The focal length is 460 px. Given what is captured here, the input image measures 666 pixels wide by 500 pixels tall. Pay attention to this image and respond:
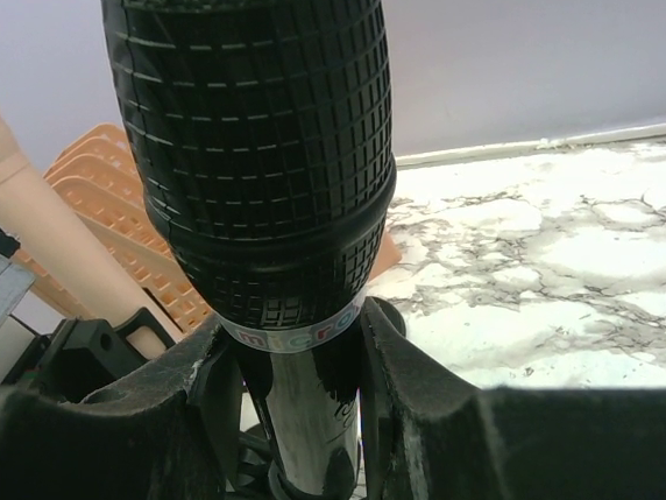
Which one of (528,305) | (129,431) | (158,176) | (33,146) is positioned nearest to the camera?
(129,431)

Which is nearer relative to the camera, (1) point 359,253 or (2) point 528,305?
(1) point 359,253

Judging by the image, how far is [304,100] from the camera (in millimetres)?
64

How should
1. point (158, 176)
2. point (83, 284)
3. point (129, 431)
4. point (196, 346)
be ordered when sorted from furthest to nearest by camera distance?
point (83, 284) → point (196, 346) → point (158, 176) → point (129, 431)

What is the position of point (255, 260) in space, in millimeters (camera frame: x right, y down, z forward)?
(-13, 2, 78)

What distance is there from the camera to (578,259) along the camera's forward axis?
1.355 ft

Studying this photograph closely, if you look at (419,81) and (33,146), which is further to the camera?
(33,146)

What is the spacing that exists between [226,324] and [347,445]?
0.206 ft

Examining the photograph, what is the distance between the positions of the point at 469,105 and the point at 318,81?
58.3 cm

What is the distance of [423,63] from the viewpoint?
0.58 metres

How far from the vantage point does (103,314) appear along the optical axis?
279 mm

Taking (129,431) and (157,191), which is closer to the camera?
(129,431)

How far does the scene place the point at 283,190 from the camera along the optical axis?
0.07 metres

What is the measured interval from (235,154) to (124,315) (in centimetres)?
25.2

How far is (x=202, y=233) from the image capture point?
0.08 metres

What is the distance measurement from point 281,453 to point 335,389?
37 mm

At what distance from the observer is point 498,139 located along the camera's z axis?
2.006 feet

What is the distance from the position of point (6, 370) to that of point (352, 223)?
170 millimetres

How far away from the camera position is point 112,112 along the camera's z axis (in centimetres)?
79.6

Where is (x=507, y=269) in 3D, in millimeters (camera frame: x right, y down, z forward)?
(169, 19, 446)

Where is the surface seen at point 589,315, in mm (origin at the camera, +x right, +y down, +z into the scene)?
(208, 53, 370)

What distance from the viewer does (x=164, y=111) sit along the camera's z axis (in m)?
0.06

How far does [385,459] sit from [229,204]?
4.9cm
